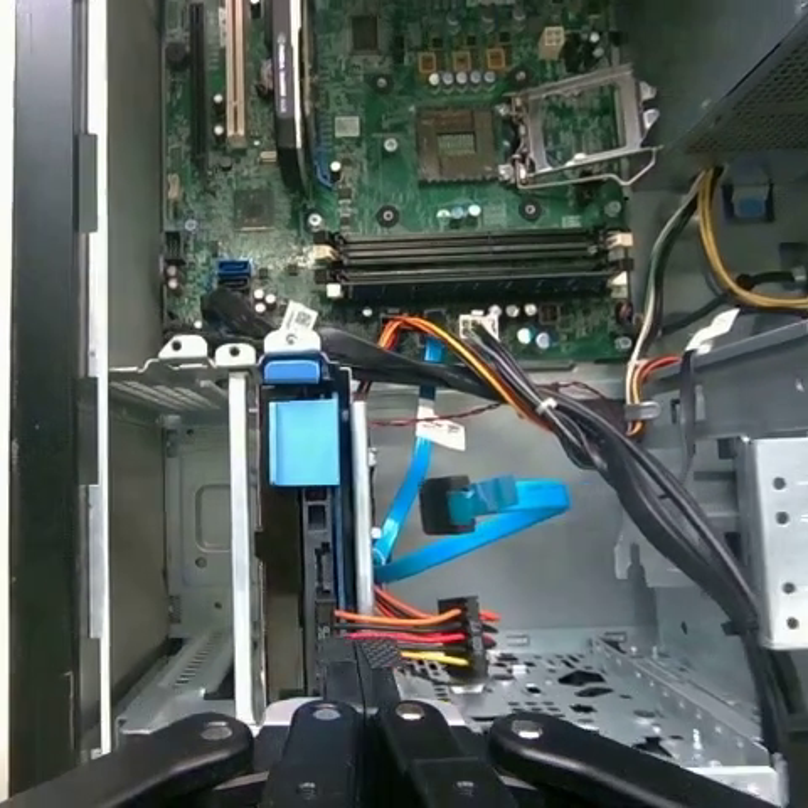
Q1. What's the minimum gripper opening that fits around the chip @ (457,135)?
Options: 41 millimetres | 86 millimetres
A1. 41 millimetres

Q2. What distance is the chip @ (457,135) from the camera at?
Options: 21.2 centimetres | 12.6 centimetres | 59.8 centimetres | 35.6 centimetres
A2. 35.6 centimetres

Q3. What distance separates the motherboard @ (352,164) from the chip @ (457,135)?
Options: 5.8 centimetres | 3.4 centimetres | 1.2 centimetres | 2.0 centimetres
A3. 5.8 centimetres

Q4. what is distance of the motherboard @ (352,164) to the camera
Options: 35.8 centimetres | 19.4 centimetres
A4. 35.8 centimetres

